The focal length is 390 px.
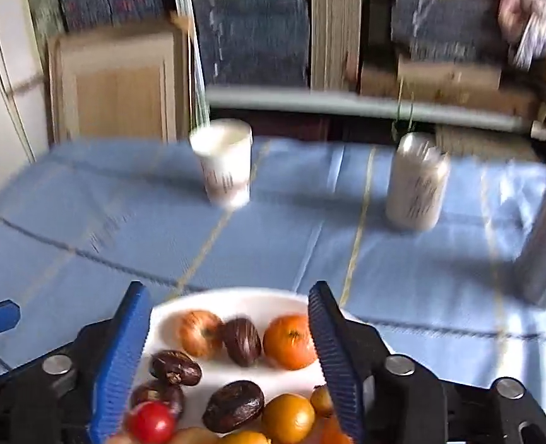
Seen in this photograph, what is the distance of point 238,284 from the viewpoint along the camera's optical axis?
1.244 ft

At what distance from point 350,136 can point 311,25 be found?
15.95 inches

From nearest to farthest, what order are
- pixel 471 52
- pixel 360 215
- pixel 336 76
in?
pixel 360 215
pixel 471 52
pixel 336 76

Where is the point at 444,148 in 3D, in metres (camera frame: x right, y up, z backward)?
(0.600, 0.243, -1.240)

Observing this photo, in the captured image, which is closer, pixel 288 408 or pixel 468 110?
pixel 288 408

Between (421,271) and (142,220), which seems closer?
(421,271)

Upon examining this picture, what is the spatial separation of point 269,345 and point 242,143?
0.236 metres

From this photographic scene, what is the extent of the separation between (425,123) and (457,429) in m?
1.304

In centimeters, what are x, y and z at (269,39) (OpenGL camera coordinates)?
(-0.1, 59.9, -118.6)

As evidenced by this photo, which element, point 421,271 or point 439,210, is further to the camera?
point 439,210

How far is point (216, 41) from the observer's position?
1.226 m

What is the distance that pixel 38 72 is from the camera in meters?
1.305

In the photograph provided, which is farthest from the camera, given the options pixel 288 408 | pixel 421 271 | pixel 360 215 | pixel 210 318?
pixel 360 215

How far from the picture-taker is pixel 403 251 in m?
0.399

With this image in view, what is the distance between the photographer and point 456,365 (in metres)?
0.288

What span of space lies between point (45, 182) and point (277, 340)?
0.464 metres

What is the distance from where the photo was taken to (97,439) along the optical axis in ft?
0.206

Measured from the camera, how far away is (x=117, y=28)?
123.1 cm

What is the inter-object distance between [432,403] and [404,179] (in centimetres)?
34.5

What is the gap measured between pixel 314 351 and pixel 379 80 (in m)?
1.084

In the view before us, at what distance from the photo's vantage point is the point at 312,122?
1.335 metres

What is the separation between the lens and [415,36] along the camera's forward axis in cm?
103.7

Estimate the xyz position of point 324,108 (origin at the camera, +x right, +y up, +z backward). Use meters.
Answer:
(0.179, 0.379, -1.266)
